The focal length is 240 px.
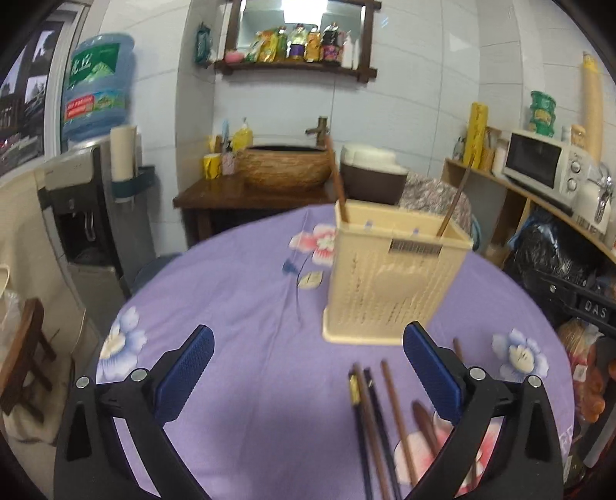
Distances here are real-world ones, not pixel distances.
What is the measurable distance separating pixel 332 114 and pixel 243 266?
37.70 inches

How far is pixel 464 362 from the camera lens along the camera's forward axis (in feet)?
0.803

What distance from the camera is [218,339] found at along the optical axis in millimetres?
261

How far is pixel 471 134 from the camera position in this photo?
2.844ft

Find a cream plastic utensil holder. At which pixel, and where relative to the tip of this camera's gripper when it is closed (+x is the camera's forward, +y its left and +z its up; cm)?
[393,281], offset (9.1, -8.3, 1.2)

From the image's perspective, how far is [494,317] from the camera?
1.030ft

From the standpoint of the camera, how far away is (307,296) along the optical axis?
1.124 feet

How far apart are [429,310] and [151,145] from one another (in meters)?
0.950

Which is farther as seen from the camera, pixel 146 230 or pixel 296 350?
pixel 146 230

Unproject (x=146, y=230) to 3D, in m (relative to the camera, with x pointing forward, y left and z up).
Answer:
(0.787, 0.657, 0.111)

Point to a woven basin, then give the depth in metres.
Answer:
(285, 167), 0.722 metres

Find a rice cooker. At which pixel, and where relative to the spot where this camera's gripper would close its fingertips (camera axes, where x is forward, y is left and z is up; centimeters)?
[372, 173], offset (55.4, -19.7, 29.7)

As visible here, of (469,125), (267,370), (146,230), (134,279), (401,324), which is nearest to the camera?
(267,370)

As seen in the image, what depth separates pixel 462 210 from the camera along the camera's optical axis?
31.02 inches

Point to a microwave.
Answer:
(543, 165)

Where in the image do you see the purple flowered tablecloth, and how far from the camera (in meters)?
(239, 308), 0.309 meters

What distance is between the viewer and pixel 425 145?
42.34 inches

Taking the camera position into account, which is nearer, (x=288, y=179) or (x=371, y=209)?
(x=371, y=209)

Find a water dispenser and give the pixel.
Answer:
[85, 200]

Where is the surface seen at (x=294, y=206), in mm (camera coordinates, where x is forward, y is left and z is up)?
(750, 47, 165)

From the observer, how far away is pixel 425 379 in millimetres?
77

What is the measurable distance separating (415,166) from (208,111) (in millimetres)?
1101

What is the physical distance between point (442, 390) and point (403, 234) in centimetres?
15.1
